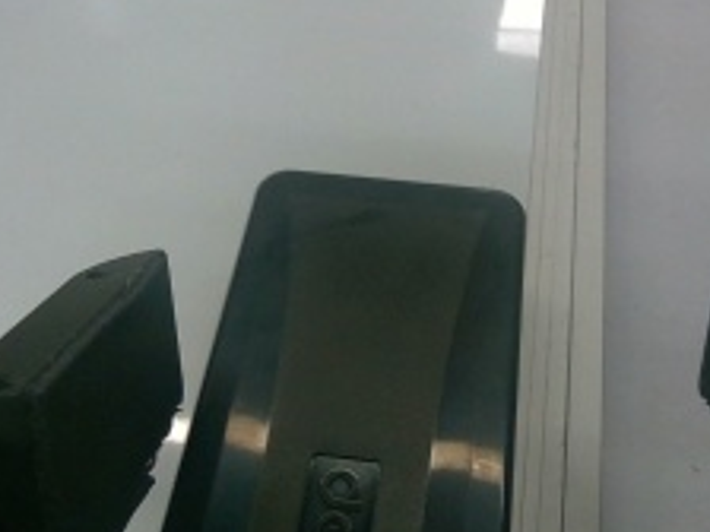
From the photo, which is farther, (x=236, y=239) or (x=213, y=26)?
(x=213, y=26)

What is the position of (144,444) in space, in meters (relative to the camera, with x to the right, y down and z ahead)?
(-0.027, 0.023, 0.089)

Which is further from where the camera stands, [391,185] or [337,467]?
[391,185]

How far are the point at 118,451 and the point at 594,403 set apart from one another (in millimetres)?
92

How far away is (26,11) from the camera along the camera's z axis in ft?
0.71

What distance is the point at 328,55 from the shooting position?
0.648 feet

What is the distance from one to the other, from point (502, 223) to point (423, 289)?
0.070ft

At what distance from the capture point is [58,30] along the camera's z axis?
211 mm

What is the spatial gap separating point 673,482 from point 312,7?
0.526 ft

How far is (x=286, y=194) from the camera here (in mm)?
131

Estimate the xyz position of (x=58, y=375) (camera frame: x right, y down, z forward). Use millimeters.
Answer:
(-29, 11, 70)

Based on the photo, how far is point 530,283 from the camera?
0.15m

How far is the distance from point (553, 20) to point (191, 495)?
0.16m

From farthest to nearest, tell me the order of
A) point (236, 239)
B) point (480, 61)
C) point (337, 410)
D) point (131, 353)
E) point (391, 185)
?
point (480, 61) > point (236, 239) > point (391, 185) > point (337, 410) > point (131, 353)

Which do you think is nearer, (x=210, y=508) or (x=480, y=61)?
(x=210, y=508)

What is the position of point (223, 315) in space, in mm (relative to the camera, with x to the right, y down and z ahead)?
(-23, 9, 120)

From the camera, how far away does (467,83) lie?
0.615 ft

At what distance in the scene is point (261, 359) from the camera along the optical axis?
114mm

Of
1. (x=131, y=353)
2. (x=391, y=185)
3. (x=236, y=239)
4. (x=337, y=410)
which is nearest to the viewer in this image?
(x=131, y=353)

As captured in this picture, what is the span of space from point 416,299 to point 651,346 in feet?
0.22

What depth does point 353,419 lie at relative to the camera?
0.11 metres

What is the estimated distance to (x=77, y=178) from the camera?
182 mm
